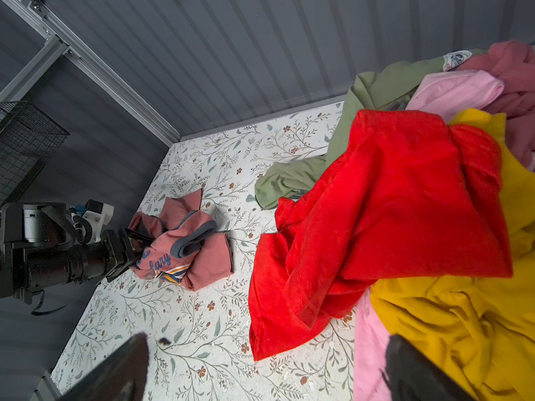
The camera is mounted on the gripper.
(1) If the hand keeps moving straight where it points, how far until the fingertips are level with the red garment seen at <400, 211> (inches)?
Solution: About 4.6 inches along the axis.
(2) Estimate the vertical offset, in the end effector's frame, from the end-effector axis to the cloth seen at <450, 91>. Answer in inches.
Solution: The gripper should go 3.0 inches up.
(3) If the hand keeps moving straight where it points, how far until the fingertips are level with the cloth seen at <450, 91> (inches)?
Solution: About 10.1 inches along the axis.
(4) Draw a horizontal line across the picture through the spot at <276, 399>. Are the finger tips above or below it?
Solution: In the picture, the finger tips are above the spot at <276, 399>.
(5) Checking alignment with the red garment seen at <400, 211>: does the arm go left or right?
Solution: Right, as far as I can tell.
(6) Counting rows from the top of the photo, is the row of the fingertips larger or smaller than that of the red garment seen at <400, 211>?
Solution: The row number is larger for the fingertips.
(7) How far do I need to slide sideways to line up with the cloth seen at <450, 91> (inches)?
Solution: Estimate: 8.9 inches to the right.
